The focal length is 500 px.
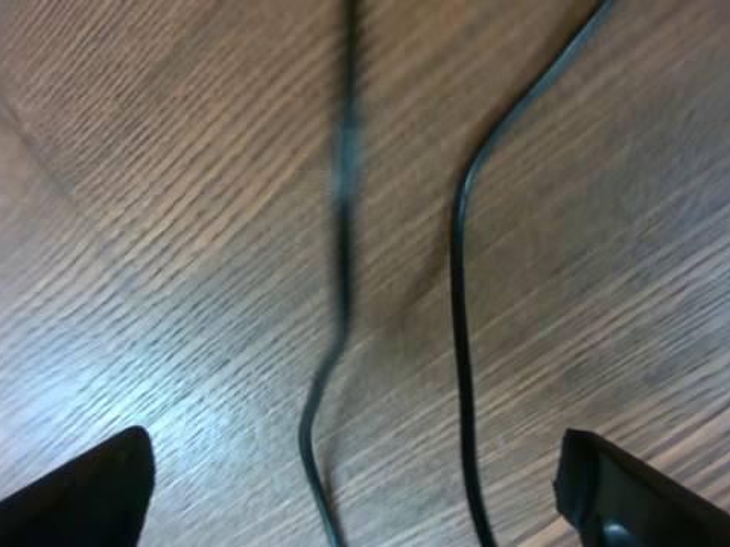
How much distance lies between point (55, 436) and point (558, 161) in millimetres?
177

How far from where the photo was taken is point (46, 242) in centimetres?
15.4

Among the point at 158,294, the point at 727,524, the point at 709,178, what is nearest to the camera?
the point at 727,524

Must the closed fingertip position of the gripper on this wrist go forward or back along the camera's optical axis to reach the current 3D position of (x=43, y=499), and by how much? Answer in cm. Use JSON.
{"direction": "back", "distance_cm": 3.0}

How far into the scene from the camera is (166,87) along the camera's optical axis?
14.2 cm

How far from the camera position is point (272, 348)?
0.146m

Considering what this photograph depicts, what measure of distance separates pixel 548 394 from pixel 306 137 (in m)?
0.097

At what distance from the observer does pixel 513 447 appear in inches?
5.41

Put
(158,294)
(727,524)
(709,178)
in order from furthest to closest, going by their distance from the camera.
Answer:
(158,294)
(709,178)
(727,524)

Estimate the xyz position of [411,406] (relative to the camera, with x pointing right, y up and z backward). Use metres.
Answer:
(0.013, -0.038, -0.141)

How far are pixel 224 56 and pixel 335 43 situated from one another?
0.032 m

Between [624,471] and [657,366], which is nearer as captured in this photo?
[624,471]

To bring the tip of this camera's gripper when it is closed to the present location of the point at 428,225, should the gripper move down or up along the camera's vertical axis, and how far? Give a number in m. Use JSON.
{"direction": "up", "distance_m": 0.048}

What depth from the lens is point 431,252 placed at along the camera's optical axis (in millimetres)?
135

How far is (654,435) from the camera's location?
13.1 cm

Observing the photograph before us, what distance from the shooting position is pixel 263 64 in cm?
13.7

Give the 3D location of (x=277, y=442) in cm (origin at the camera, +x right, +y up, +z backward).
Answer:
(-2.6, -5.1, -14.9)

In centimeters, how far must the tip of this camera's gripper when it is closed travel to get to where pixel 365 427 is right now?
5.0

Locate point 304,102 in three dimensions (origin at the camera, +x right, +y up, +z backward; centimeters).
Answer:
(-1.7, 4.7, -13.6)

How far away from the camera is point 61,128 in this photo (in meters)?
0.149

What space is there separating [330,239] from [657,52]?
0.095m

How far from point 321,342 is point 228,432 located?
0.042m

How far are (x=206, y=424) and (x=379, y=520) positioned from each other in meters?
0.060

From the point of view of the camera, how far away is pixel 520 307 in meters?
0.133

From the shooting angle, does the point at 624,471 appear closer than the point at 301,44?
Yes

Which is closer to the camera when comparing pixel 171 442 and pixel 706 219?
pixel 706 219

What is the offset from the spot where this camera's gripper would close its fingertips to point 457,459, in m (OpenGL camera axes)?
(0.027, -0.019, -0.046)
